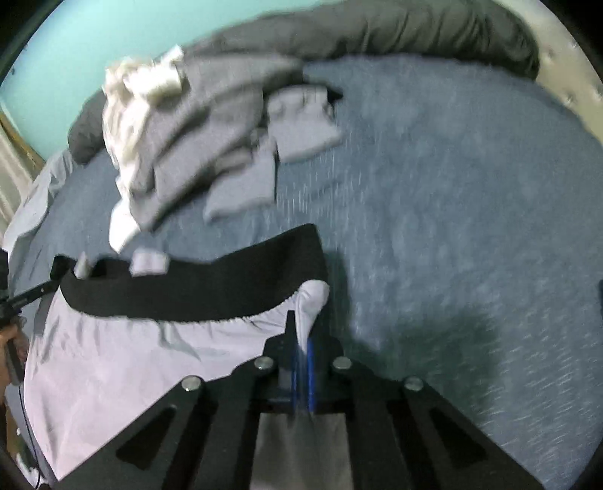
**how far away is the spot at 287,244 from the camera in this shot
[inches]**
about 6.0 in

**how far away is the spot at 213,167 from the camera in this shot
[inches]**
about 9.5 in

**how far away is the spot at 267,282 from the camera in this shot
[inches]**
about 5.9 in

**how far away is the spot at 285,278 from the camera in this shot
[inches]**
about 5.9 in

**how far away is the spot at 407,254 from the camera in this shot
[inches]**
about 6.4 in

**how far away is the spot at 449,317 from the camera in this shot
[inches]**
about 5.2 in

